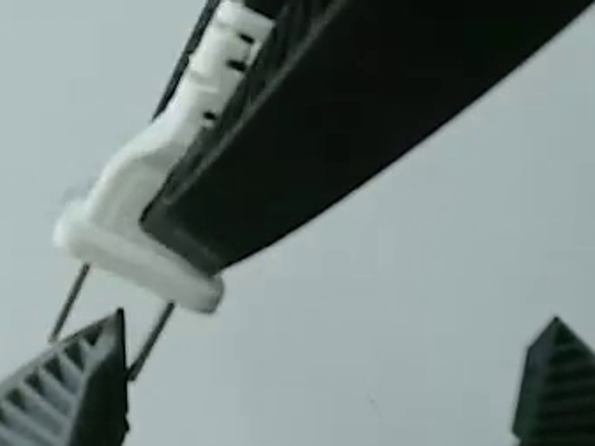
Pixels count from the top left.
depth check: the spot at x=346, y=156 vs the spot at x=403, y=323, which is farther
The spot at x=403, y=323.

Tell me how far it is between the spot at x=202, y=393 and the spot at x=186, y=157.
Roughly 0.477 m.

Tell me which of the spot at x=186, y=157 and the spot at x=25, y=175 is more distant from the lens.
The spot at x=25, y=175.

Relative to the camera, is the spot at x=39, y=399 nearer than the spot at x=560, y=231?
Yes.

